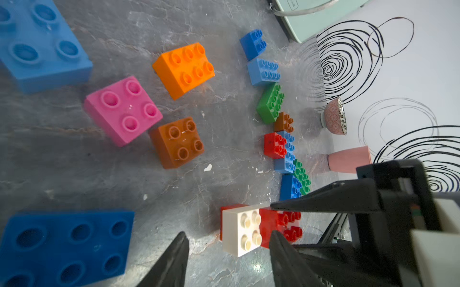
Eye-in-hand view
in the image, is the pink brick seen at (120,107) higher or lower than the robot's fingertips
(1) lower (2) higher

(2) higher

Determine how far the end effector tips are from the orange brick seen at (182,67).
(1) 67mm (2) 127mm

(2) 127mm

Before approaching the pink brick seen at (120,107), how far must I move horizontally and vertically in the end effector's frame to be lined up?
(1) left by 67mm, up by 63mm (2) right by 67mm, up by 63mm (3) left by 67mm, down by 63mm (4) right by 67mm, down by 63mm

(1) left by 67mm, up by 63mm

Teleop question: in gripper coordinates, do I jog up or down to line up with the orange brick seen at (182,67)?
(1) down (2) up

(2) up

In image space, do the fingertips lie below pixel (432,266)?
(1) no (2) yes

(1) no

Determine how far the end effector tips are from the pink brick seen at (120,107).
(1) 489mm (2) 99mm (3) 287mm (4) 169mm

(2) 99mm

